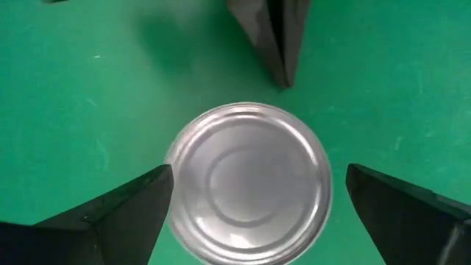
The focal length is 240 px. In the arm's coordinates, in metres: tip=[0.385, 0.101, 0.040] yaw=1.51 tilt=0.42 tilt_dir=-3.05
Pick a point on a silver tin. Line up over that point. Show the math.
Silver tin: pixel (251, 205)
Spot straight below the gripper: (258, 169)
Error right in the image ≈ -0.004 m
Error up in the image ≈ -0.019 m
Image right, in the arm's axes = (cos(yaw), sin(yaw)) = (cos(1.51), sin(1.51)) = (0.061, 0.998)
Image up, in the arm's axes = (-sin(yaw), cos(yaw)) = (-0.998, 0.061)
Move = error right × image right + error up × image up = -0.004 × (0.061, 0.998) + (-0.019) × (-0.998, 0.061) = (0.019, -0.005) m
New position = tip + move = (0.385, 0.101) + (0.019, -0.005) = (0.404, 0.096) m
Length of the move = √(0.019² + (-0.005)²) = 0.01965 m
Lined up already (within 0.02 m)? 0.01965 < 0.02, so yes
